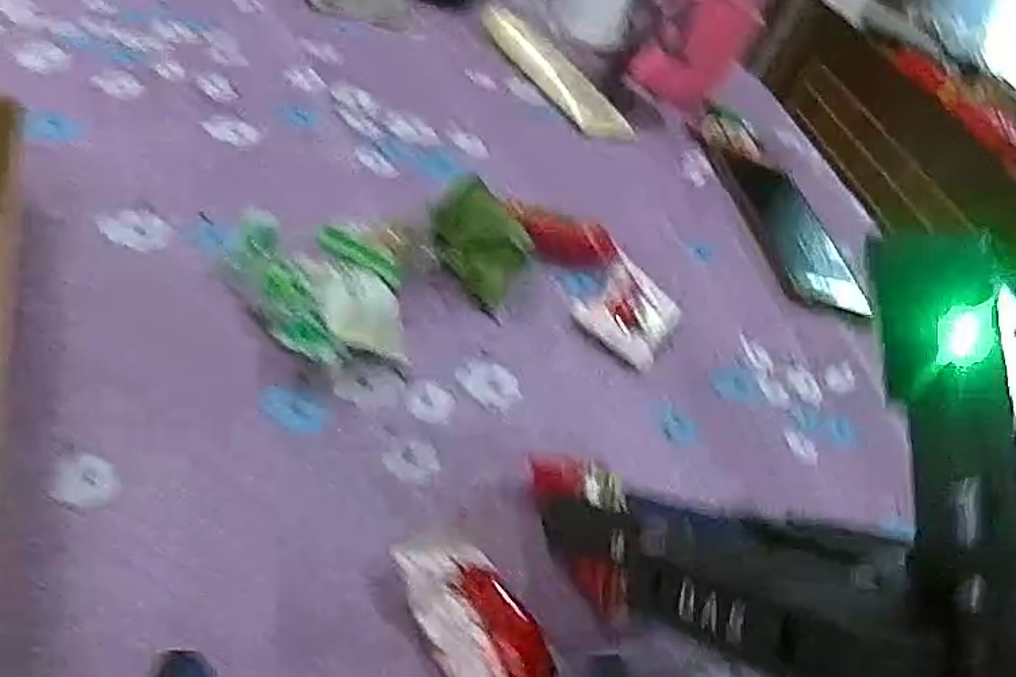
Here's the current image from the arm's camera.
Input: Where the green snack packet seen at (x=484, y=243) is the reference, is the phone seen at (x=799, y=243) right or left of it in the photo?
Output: right
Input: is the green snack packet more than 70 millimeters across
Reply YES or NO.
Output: NO
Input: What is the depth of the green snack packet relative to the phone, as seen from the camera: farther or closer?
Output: closer
